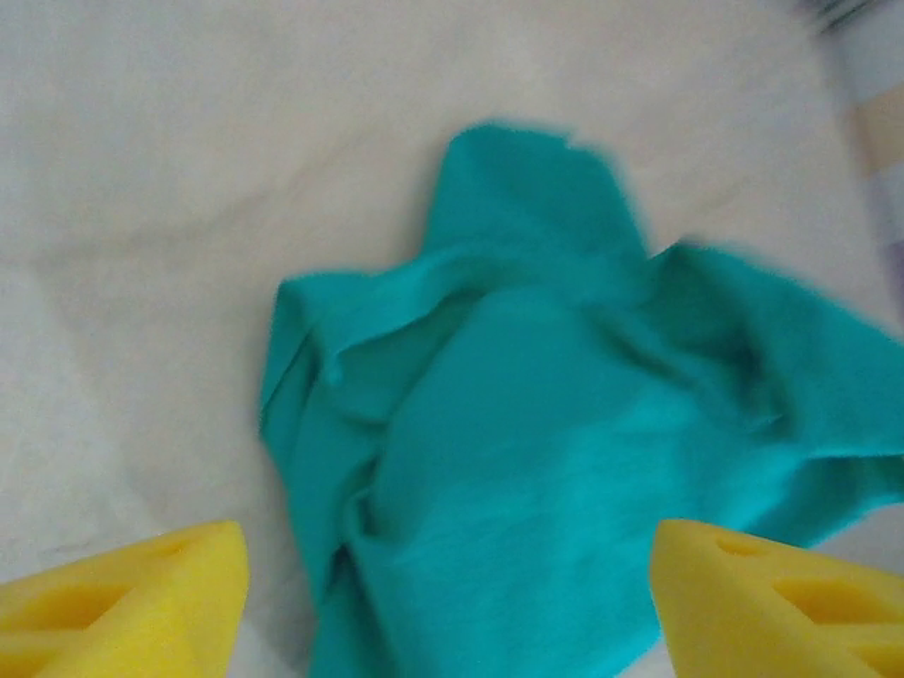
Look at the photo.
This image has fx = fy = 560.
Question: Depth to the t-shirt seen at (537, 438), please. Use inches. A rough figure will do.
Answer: Looks like 8 inches.

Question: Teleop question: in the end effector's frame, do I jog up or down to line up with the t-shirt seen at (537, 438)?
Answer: Move the gripper down.

